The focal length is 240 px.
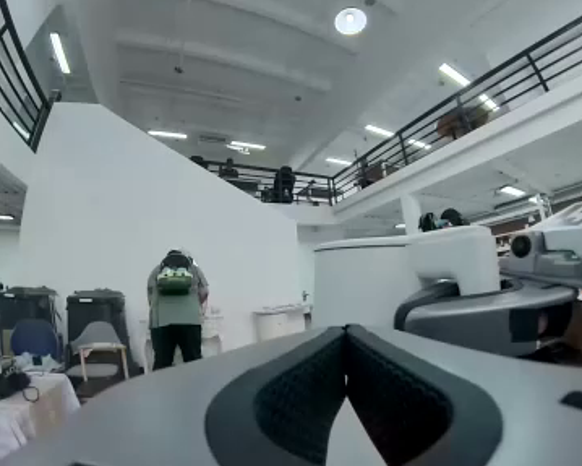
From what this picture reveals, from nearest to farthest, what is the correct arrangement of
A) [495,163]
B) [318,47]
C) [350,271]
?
[350,271]
[495,163]
[318,47]

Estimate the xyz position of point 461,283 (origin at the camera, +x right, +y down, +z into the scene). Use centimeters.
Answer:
(10.5, 3.4, 12.8)

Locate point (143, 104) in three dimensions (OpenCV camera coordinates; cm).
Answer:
(-341.6, -275.2, 488.2)

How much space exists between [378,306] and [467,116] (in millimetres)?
4079

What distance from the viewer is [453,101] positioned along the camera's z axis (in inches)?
121.00

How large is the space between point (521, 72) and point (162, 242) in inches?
198.68

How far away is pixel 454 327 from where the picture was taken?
9.4 centimetres

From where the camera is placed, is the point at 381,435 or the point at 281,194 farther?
the point at 281,194

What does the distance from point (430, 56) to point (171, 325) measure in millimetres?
5474

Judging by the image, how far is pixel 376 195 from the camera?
4.33 meters

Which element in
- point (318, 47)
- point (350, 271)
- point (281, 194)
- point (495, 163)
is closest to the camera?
point (350, 271)

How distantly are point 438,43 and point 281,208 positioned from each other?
433.5 centimetres

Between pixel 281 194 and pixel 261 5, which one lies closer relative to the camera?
pixel 261 5

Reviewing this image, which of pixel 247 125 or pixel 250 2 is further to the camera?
pixel 247 125

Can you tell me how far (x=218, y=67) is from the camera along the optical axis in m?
4.16

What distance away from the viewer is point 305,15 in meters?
3.14

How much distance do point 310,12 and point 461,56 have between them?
2.78 m

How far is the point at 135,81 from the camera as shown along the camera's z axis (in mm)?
4273

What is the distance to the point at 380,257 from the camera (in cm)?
18.0

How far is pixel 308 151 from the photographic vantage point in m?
6.62

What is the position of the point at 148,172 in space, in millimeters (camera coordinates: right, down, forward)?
(-1783, -706, 2889)

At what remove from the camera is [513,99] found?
2163mm

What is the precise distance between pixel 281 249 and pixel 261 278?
0.53 metres
